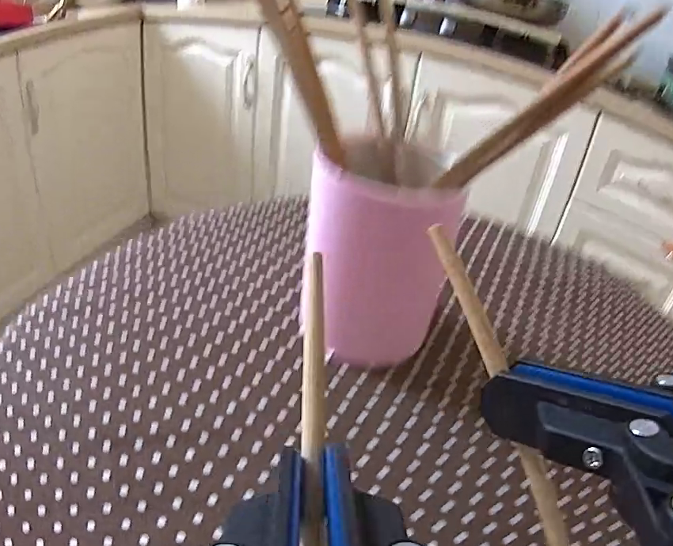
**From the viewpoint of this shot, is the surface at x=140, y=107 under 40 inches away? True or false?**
false

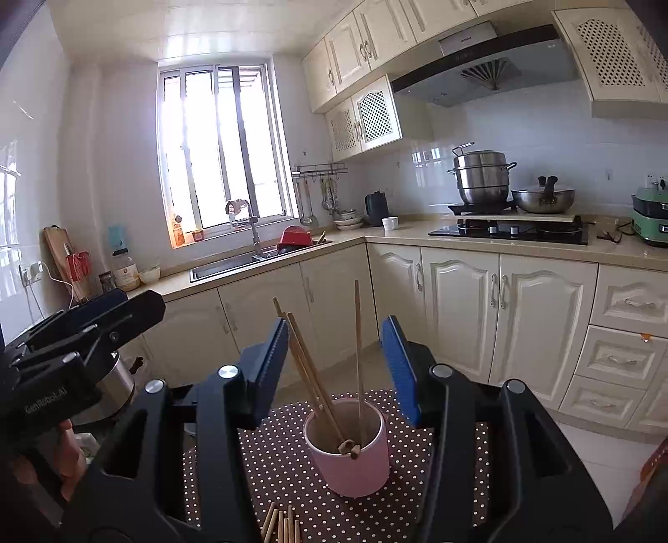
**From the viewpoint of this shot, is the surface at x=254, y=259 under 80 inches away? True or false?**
true

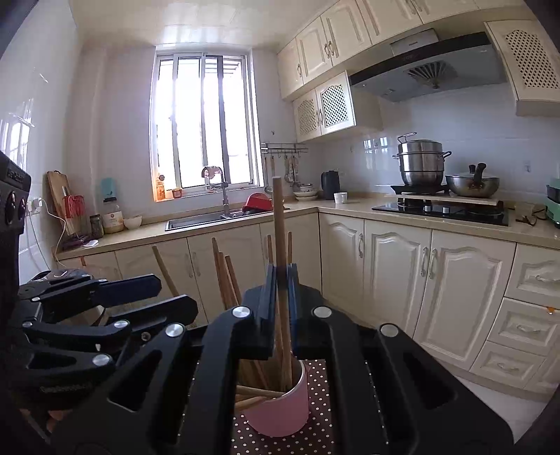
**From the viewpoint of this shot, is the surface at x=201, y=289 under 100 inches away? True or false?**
true

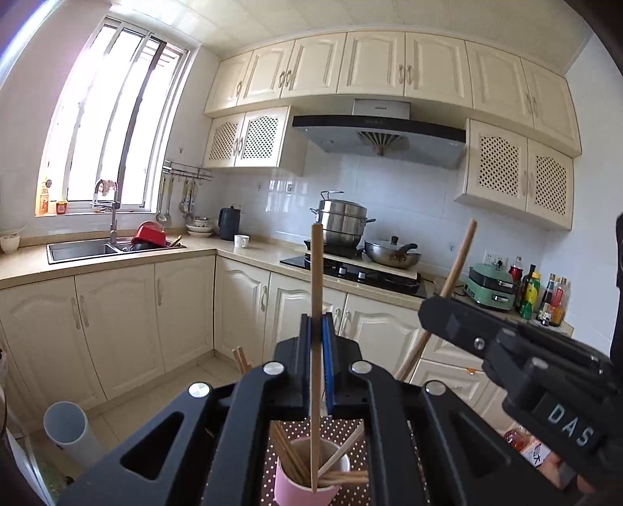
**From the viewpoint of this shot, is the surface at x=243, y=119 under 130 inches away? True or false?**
true

